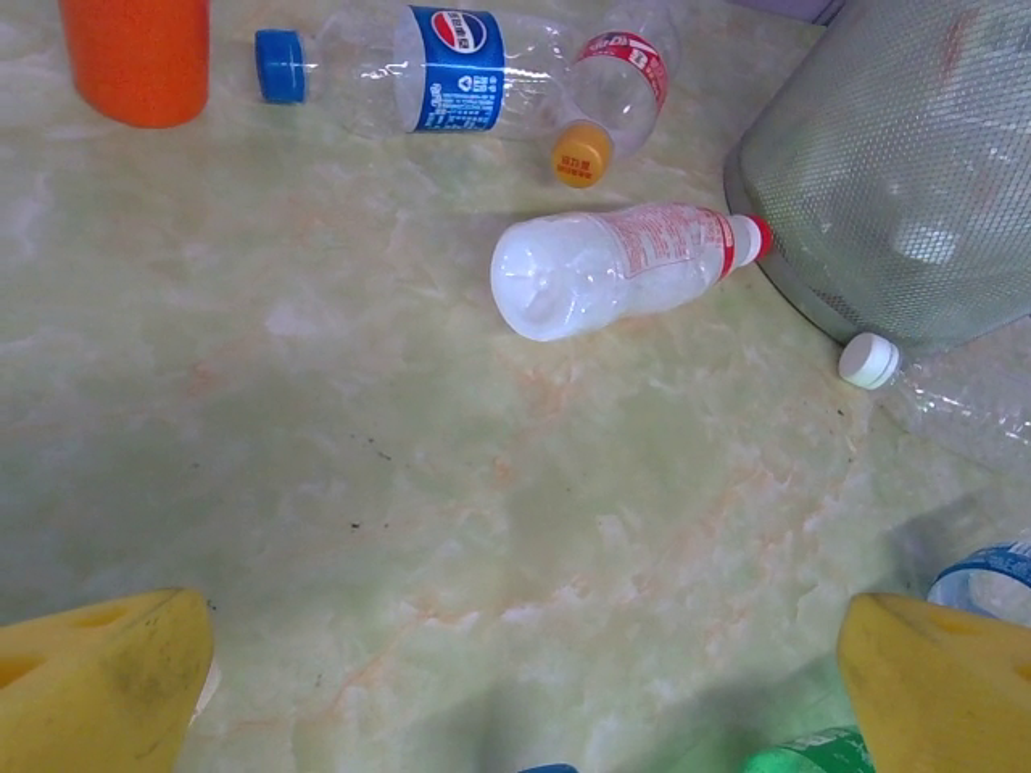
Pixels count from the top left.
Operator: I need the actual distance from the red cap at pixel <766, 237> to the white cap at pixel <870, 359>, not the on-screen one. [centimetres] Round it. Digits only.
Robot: 10
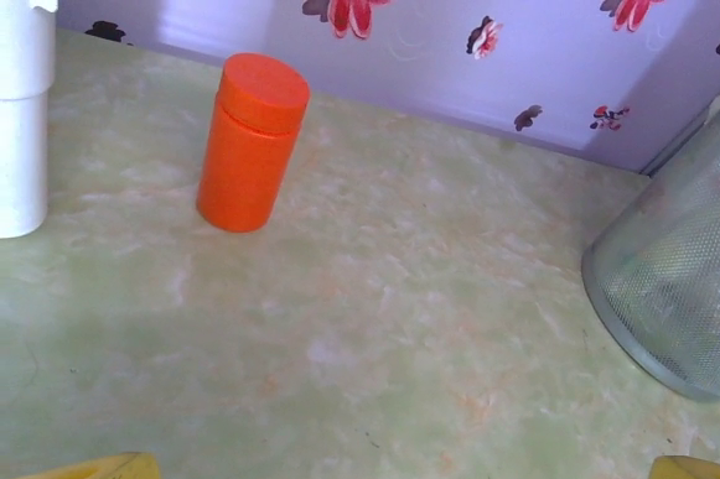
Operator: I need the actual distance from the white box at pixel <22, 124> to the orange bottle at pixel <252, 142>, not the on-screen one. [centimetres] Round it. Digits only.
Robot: 11
